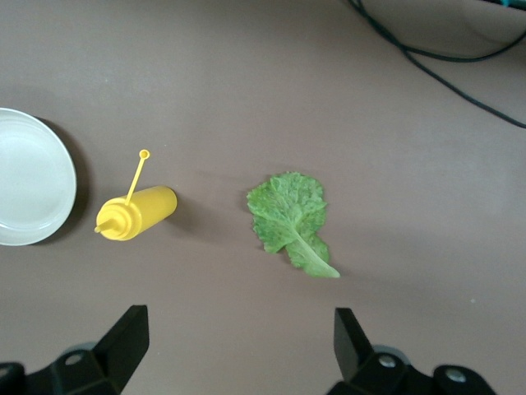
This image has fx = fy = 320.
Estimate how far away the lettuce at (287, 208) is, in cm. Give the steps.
Real size ≈ 14.0 cm
Edge pixels: (281, 174), (298, 267)
Size in pixels = sqrt((298 - 281)^2 + (267 - 174)^2) = 95 px
Depth = focal length * real size / size in pixels = 320 * 14.0 / 95 = 47.2 cm
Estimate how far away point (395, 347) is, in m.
0.511
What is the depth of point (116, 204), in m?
0.335
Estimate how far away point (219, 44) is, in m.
0.447
